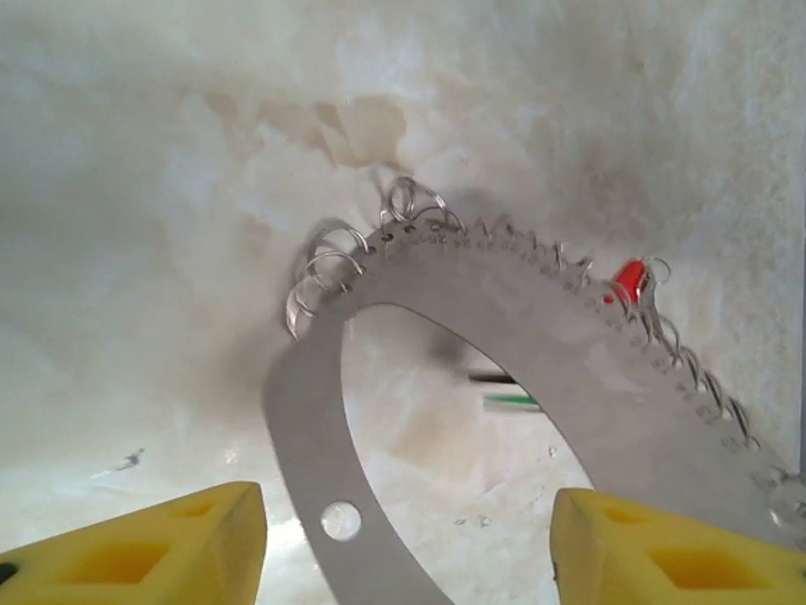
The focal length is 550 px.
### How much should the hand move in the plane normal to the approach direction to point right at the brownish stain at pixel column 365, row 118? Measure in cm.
left: 1.5 cm, up: 4.8 cm

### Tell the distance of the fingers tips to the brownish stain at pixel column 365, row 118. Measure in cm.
14.3 cm

